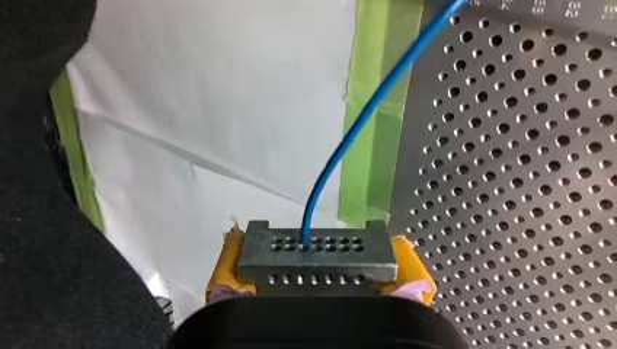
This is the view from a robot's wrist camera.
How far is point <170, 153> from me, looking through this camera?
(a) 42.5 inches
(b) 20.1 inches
b
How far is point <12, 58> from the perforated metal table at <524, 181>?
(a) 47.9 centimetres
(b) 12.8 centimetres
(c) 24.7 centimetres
a
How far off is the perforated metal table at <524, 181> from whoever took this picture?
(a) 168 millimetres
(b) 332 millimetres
b
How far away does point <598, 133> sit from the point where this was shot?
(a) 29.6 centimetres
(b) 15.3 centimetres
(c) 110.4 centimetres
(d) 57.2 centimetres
a
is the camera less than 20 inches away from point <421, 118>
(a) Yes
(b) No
a
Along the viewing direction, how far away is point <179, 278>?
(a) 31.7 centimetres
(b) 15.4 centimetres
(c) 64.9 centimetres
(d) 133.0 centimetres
c
